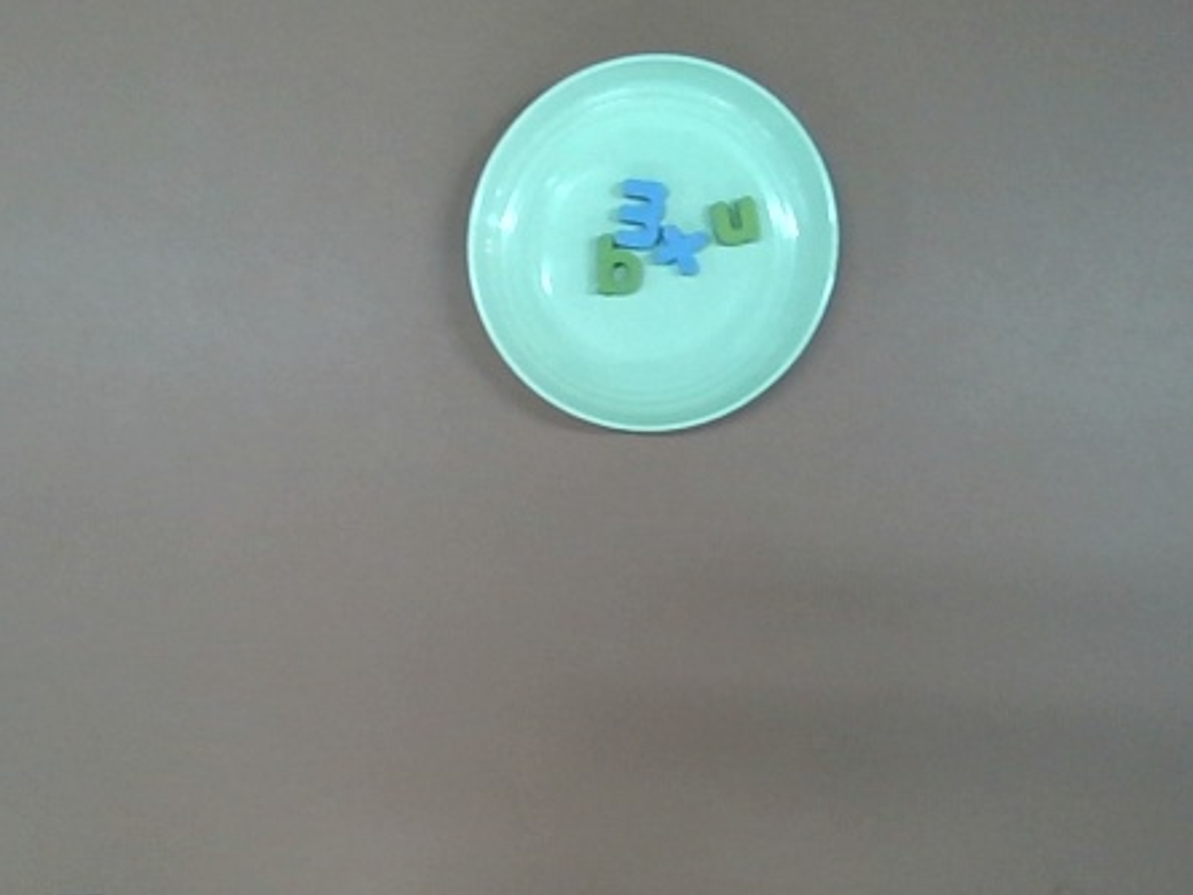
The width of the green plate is 20 cm.
